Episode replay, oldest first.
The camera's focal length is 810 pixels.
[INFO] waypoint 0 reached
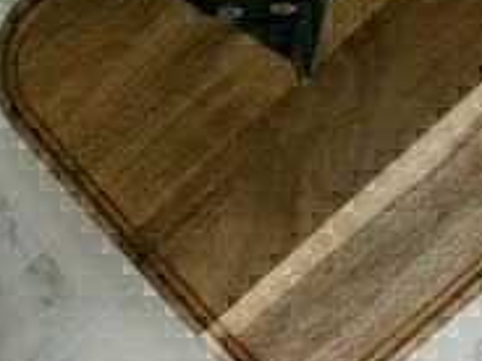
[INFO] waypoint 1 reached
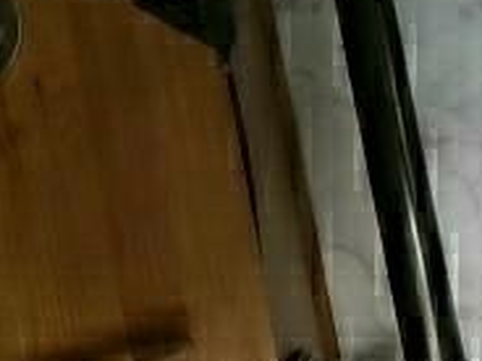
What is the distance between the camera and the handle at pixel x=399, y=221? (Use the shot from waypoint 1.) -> 29.1 cm
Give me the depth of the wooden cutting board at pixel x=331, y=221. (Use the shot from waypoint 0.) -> 47.0 cm
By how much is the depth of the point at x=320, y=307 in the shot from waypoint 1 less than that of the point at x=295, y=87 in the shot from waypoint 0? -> 11.4 cm
